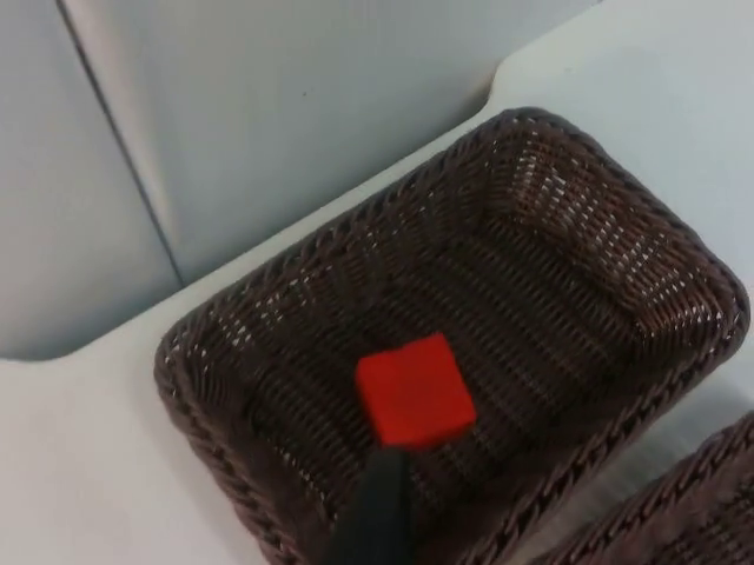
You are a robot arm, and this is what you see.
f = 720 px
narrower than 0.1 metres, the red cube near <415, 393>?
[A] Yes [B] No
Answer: [A] Yes
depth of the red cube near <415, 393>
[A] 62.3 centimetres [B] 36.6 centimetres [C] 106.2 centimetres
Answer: [B] 36.6 centimetres
